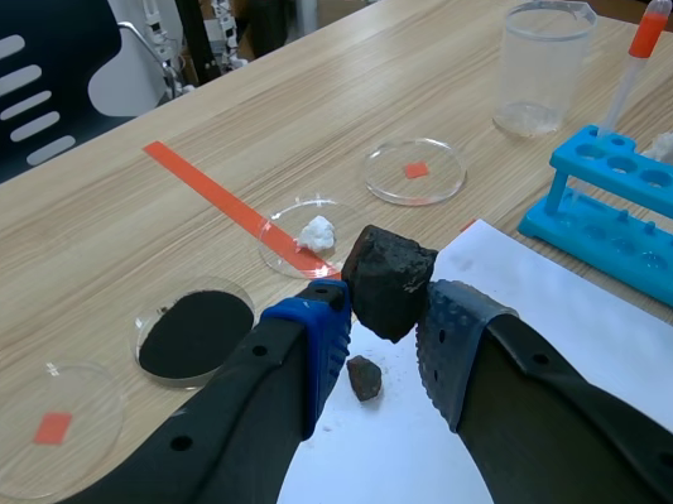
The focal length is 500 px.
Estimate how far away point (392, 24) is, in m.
0.643
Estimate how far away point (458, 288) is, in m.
0.132
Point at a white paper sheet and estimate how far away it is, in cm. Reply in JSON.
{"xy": [384, 494], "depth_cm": 26.3}
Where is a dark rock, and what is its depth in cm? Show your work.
Position in the image: (388, 270)
Opposite edges: (366, 325), (406, 239)
Apparent size = sqrt((406 - 366)**2 + (325 - 239)**2) = 95 px
True size ~ 2.7 cm
Distance from the camera = focal length * true size / apparent size = 500 * 2.7 / 95 = 14.2 cm
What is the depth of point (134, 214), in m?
0.433
